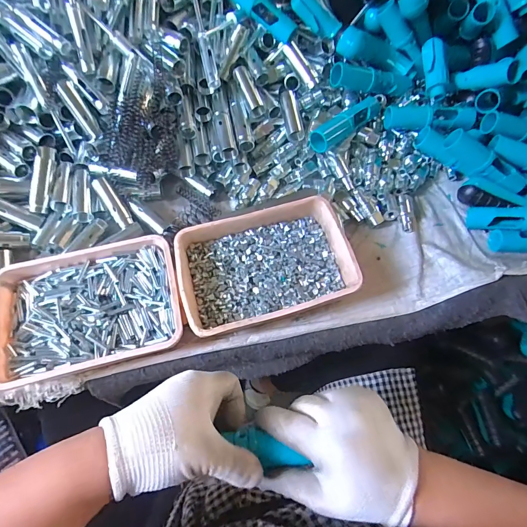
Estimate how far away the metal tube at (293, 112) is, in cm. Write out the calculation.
Edge pixels: (285, 89), (297, 142)
Actual size ~ 7.6 cm
Size in pixels = sqrt((297 - 285)**2 + (142 - 89)**2) = 54 px
Focal length ~ 350 px
Distance from the camera = focal length * actual size / size in pixels = 350 * 7.6 / 54 = 49.3 cm
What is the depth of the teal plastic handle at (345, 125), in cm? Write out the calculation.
Edge pixels: (311, 147), (381, 101)
Actual size ~ 11.6 cm
Size in pixels = sqrt((381 - 311)**2 + (147 - 101)**2) = 84 px
Distance from the camera = focal length * actual size / size in pixels = 350 * 11.6 / 84 = 48.3 cm
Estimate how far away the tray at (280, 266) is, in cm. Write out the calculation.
Edge pixels: (178, 287), (349, 242)
Actual size ~ 21.5 cm
Size in pixels = sqrt((349 - 178)**2 + (287 - 242)**2) = 177 px
Distance from the camera = focal length * actual size / size in pixels = 350 * 21.5 / 177 = 42.5 cm
